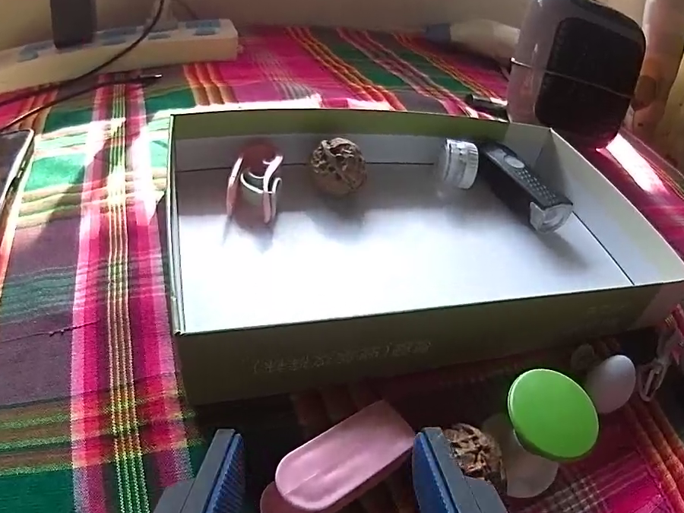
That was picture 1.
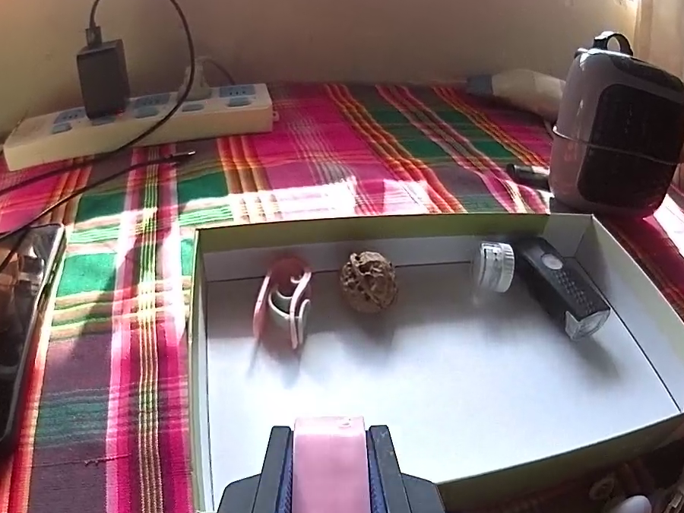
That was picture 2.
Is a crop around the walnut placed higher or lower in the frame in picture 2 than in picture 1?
lower
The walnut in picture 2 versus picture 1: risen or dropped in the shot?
dropped
